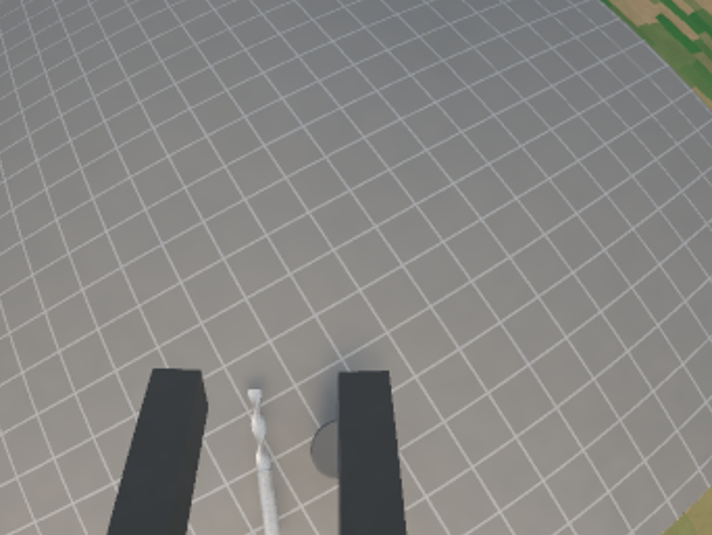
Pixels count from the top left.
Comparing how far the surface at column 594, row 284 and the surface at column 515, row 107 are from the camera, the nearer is the surface at column 594, row 284.
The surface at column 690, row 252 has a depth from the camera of thirty-two centimetres.
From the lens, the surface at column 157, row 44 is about thirty-eight centimetres away.
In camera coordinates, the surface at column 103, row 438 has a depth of twenty-seven centimetres.
